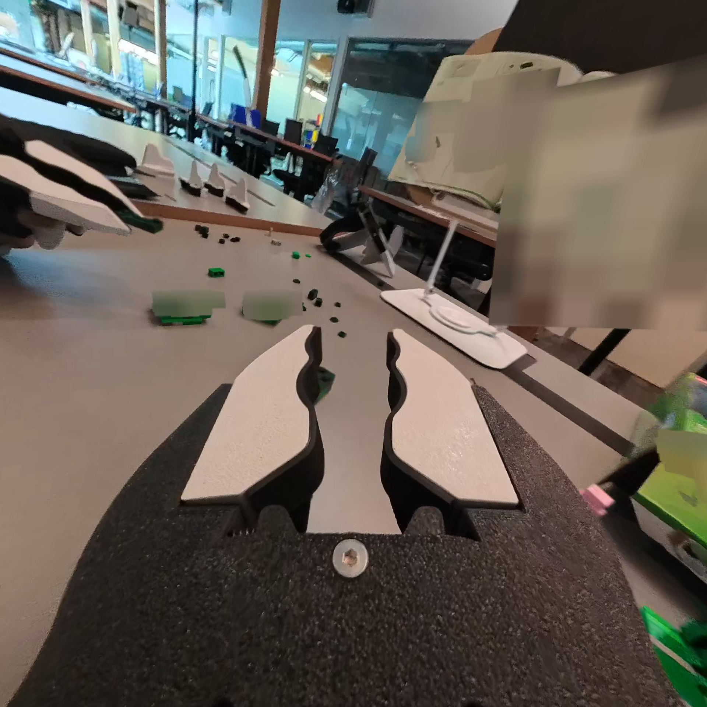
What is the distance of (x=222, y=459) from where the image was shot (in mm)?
70

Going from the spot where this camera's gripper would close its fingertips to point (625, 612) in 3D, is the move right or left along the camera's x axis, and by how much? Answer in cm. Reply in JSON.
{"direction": "right", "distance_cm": 4.3}

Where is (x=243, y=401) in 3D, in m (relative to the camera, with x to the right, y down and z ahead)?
(-0.032, 0.014, 0.085)

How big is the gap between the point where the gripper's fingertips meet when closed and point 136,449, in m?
0.140

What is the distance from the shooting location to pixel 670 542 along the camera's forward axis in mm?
202

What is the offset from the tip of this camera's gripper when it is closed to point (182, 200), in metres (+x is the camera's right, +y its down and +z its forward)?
(-0.311, -0.268, 0.394)

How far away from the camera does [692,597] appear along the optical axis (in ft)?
0.650

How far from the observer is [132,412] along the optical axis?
0.602 feet

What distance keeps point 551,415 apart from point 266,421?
0.369m

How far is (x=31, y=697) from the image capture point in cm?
3.9

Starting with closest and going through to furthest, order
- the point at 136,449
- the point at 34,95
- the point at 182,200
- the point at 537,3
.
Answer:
the point at 136,449 < the point at 537,3 < the point at 182,200 < the point at 34,95

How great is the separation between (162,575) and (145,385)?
0.622 ft

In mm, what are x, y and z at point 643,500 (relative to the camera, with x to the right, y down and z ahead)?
(202, 103, 207)

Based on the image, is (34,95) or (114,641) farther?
(34,95)

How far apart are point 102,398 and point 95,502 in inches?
2.81

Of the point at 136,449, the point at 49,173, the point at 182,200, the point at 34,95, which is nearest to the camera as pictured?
the point at 136,449

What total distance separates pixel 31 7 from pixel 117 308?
6.930 meters

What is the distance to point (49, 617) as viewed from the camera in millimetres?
107

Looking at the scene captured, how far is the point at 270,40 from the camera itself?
13.153ft

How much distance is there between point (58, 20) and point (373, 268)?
689.5 cm

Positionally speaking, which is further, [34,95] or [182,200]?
[34,95]

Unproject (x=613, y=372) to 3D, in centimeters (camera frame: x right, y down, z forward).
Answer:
(248.3, 18.5, 283.2)

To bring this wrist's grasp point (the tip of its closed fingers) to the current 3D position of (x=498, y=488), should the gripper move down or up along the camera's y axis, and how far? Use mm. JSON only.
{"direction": "down", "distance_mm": 39}

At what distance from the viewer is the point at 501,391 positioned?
0.354 meters

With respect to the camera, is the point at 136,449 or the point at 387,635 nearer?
the point at 387,635

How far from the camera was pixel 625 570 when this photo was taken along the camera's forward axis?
7.84 inches

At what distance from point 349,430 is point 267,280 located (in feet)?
0.893
